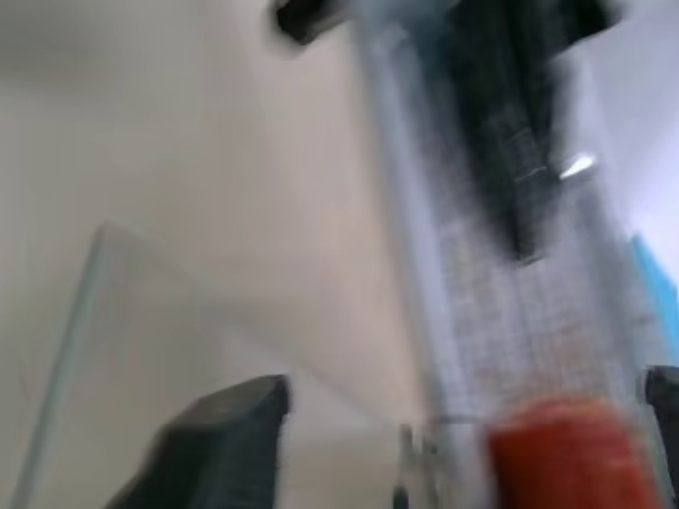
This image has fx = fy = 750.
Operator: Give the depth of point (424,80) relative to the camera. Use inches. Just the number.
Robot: 5.7
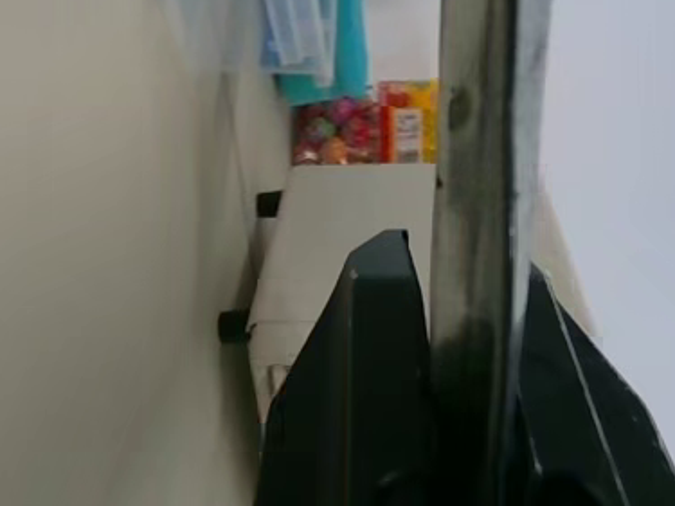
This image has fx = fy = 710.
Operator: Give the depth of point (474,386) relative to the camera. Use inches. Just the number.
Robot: 2.4
